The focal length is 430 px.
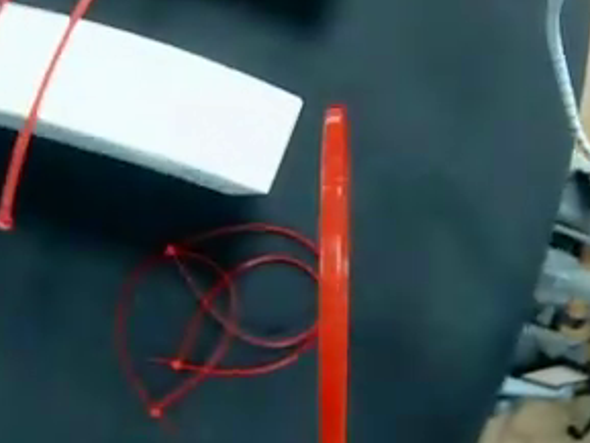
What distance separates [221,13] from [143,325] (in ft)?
0.88

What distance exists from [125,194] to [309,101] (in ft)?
0.57

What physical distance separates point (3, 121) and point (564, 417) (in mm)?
2349

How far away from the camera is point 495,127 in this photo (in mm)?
443

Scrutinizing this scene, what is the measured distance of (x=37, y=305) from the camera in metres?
0.30

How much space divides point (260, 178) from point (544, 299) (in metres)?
1.25

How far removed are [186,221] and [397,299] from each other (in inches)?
8.42

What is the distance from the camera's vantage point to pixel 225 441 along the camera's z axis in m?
0.36

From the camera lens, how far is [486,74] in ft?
1.43

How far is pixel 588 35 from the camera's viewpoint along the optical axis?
0.50 metres

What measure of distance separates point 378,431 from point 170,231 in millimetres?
295

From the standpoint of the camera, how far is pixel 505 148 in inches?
17.67

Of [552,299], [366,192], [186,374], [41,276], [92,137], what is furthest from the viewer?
[552,299]

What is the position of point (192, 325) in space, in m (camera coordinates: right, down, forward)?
(-0.086, 0.084, 0.346)

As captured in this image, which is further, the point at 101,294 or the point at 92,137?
the point at 101,294

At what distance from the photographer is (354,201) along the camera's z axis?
39.1 cm

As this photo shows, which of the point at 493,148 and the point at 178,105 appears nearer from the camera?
the point at 178,105

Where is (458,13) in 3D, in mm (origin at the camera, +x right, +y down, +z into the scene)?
(171, -240, 419)

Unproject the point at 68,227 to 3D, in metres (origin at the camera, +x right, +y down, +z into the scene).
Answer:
(-0.179, -0.002, 0.309)

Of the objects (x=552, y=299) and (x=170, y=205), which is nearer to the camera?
(x=170, y=205)

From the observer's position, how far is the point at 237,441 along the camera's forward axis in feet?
1.19

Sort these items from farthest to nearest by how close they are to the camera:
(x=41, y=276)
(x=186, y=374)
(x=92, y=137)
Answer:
(x=186, y=374), (x=41, y=276), (x=92, y=137)

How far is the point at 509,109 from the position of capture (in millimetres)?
449
